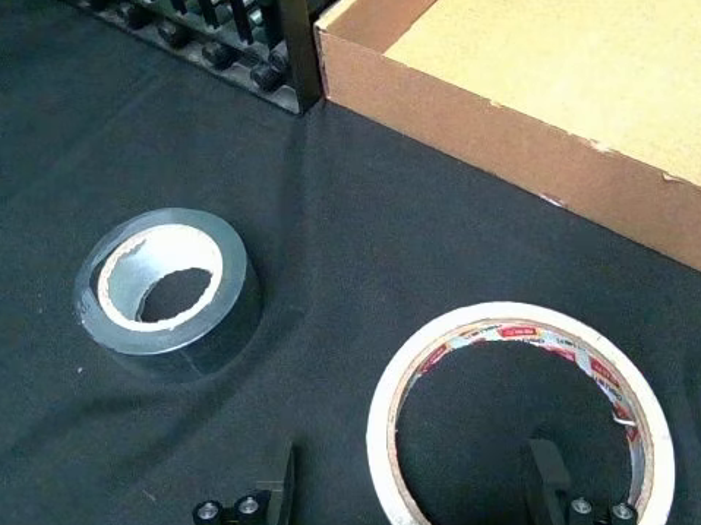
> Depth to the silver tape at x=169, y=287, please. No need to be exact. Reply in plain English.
Approximately 22 cm.
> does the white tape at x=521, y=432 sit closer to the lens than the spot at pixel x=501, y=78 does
yep
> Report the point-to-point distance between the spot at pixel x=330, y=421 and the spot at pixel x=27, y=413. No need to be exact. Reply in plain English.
Around 10 cm, point to point.
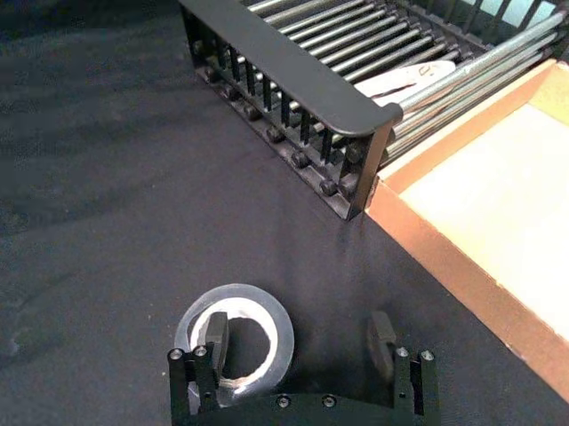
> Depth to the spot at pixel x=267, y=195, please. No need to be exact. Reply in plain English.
Approximately 25 cm.
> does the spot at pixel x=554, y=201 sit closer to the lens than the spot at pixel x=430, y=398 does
nope
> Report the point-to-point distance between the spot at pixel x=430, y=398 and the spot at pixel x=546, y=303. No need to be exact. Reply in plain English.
Around 12 cm, point to point.
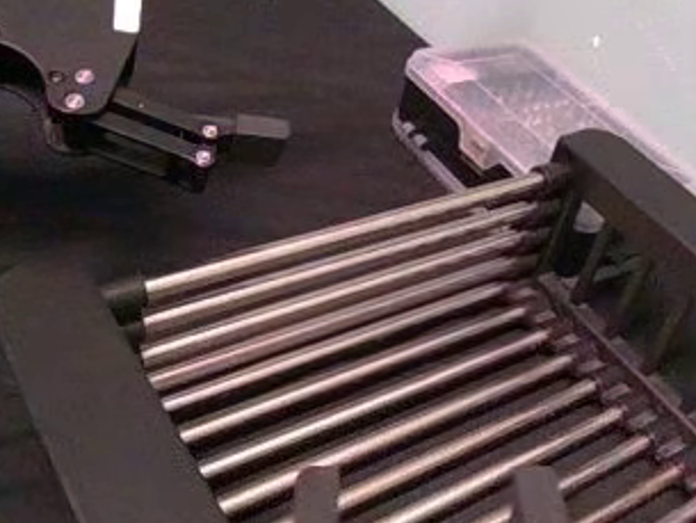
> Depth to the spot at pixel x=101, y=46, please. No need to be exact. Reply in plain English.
Approximately 29 cm.
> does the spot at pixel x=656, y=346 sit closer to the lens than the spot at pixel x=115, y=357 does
nope
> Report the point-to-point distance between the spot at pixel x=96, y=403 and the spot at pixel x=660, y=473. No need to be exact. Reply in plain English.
Around 23 cm, point to point.
